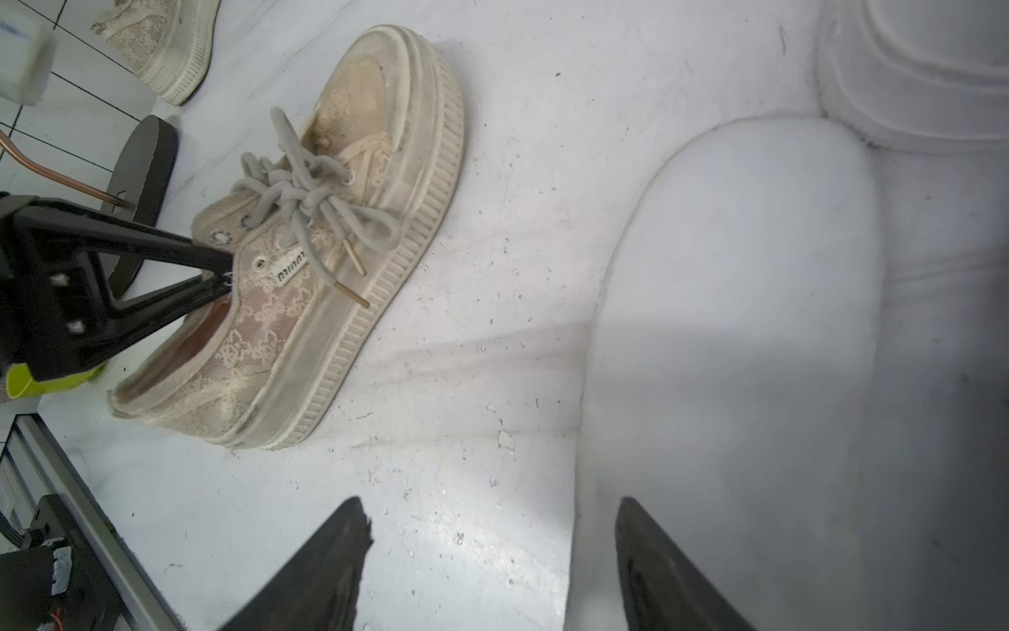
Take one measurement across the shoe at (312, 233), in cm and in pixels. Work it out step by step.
Real size ≈ 23.2 cm
Endpoints: (188, 434), (430, 44)
Size in pixels = sqrt((430 - 188)^2 + (434 - 44)^2) = 459 px
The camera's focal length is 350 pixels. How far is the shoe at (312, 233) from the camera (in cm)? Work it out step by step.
Distance from the camera = focal length * real size / size in pixels = 350 * 23.2 / 459 = 17.7 cm
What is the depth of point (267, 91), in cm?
34.9
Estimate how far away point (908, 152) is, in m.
0.120
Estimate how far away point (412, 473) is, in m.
0.182
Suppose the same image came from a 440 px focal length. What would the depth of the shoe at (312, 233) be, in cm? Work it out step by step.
Distance from the camera = focal length * real size / size in pixels = 440 * 23.2 / 459 = 22.2 cm
